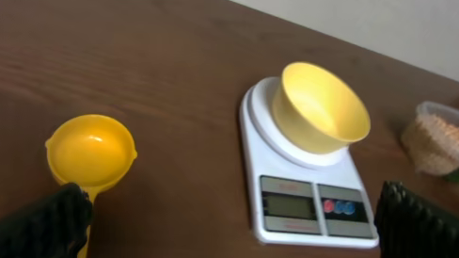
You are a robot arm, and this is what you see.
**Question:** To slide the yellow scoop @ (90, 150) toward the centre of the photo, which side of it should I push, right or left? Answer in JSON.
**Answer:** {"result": "left"}

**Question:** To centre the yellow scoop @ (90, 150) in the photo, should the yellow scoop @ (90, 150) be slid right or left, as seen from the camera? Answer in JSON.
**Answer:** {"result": "right"}

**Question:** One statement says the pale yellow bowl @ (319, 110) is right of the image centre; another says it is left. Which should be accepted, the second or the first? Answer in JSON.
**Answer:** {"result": "the first"}

